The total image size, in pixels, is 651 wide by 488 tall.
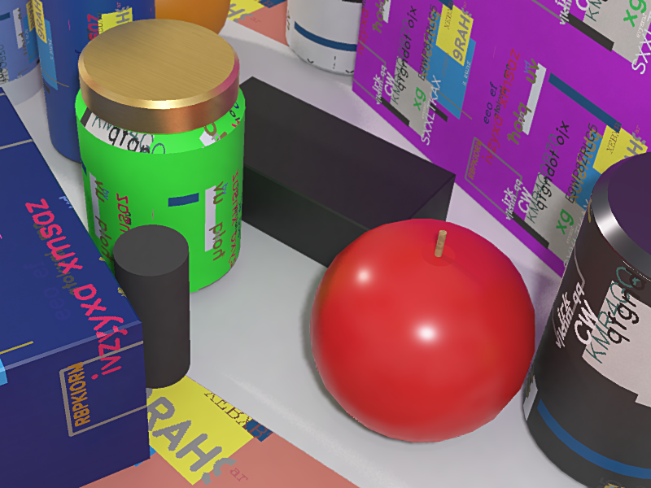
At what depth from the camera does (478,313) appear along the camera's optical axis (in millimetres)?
330

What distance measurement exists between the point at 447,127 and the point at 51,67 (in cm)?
18.6

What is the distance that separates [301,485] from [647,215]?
153 mm

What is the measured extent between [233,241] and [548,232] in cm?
14.0

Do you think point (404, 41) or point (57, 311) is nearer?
point (57, 311)

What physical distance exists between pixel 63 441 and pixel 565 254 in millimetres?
230

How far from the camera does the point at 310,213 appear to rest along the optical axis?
426mm

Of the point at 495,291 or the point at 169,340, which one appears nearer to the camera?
the point at 495,291

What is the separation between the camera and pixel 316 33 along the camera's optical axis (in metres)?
0.54

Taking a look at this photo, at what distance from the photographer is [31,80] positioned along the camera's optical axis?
50.8cm

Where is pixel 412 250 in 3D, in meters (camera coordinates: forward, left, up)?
(0.342, -0.030, -0.002)

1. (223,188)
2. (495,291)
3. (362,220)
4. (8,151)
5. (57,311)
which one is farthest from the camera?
(362,220)

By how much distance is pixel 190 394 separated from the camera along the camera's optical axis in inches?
15.11

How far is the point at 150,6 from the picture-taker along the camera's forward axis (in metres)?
0.44

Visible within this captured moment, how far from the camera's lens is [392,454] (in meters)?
0.37

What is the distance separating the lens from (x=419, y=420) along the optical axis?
337 mm

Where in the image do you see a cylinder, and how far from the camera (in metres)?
[158, 298], 0.350 metres

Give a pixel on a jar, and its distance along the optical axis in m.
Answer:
(163,139), 0.361 m

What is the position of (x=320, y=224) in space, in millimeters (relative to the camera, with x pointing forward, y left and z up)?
(426, 2, 8)
